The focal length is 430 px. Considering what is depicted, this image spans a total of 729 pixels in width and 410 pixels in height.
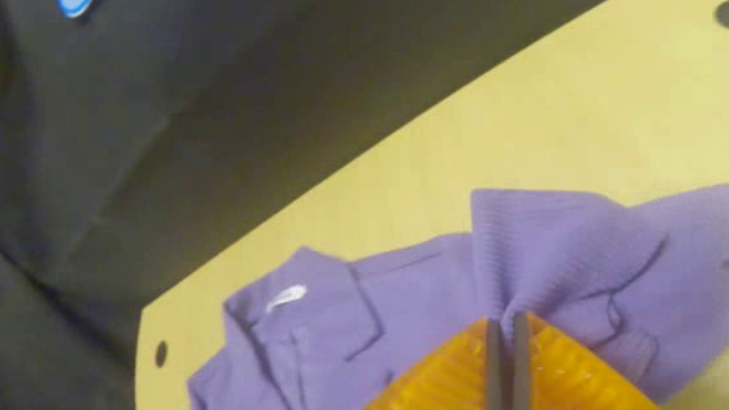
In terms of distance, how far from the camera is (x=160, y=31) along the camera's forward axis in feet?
1.095

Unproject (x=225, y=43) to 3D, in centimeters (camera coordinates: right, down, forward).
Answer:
(-13.8, -15.6, 34.6)

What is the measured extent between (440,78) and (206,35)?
23.1 centimetres

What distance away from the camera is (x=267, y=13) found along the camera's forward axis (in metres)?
0.328

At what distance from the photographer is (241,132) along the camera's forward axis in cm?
40.8

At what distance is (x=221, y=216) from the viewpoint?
48.0cm

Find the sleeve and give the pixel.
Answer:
[569, 260]

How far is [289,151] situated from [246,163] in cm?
5.1

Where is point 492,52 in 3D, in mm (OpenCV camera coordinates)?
(115, -162, 353)

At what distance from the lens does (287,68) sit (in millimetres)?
365

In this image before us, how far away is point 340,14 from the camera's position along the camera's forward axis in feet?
1.089

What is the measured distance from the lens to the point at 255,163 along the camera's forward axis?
0.431 metres

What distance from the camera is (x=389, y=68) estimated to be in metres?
0.365
